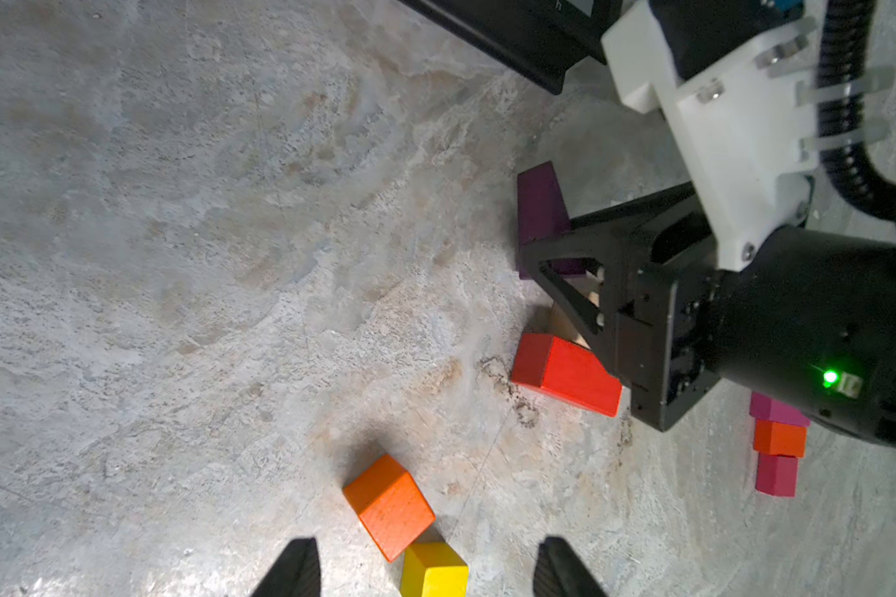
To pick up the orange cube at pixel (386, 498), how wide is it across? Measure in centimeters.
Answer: 2.9
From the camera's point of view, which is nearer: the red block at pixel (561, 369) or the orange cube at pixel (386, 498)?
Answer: orange cube
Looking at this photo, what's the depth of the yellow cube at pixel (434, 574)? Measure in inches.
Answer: 8.6
